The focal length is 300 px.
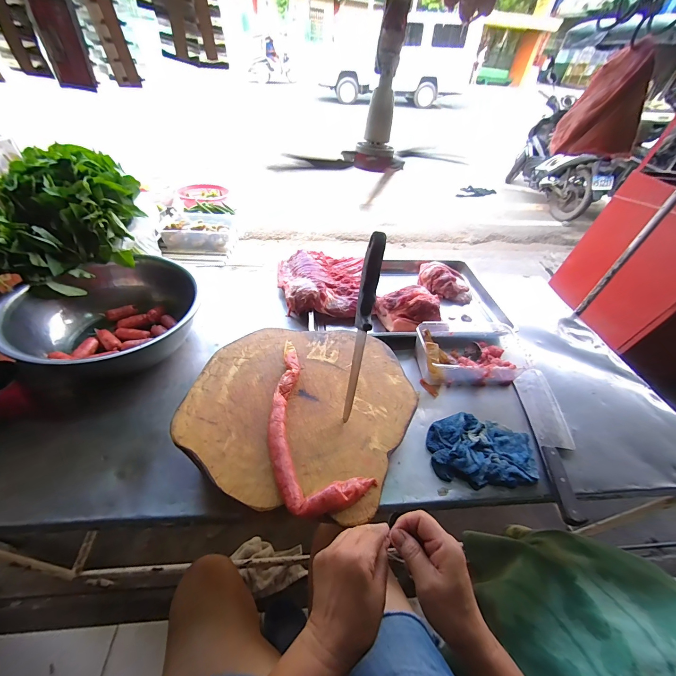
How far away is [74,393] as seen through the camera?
0.61 metres

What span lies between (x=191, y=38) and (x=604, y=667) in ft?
3.98

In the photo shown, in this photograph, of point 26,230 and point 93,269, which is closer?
point 26,230

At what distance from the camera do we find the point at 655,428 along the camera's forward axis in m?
0.67

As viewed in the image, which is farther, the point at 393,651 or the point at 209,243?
the point at 209,243

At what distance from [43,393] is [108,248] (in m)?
0.34

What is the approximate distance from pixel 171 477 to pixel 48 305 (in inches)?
19.72

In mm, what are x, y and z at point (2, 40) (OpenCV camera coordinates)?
(-517, -458, 455)

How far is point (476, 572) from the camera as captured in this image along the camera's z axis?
30.57 inches

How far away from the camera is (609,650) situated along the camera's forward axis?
46.5 centimetres

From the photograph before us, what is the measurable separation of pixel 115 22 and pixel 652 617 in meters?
1.36

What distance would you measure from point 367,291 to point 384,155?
14.42 inches

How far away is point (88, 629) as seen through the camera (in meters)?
0.82

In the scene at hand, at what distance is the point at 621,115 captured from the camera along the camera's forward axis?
1.814 feet

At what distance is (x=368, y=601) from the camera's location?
0.30 metres

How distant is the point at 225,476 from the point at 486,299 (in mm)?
886

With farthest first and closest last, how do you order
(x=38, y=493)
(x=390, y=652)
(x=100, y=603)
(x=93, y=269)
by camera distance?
(x=100, y=603), (x=93, y=269), (x=38, y=493), (x=390, y=652)

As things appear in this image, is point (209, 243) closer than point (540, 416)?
No

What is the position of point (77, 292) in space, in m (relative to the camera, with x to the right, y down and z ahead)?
(-0.627, -0.110, 0.711)

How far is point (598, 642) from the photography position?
1.558ft

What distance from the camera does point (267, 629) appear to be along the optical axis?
2.808ft

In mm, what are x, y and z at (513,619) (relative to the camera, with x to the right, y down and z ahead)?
(317, 509, 533)

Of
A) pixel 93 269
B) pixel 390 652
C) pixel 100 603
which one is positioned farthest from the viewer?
pixel 100 603
